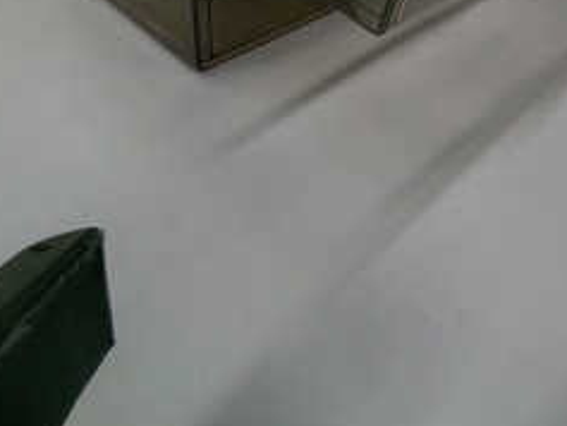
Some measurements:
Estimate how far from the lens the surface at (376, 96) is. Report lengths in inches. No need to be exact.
9 inches
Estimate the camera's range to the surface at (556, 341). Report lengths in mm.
163 millimeters
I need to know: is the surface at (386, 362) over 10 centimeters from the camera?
Yes
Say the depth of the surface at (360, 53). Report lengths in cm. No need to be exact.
25 centimeters
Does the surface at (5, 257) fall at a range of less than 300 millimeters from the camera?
Yes
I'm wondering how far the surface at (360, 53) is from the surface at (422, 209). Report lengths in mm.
95 millimeters
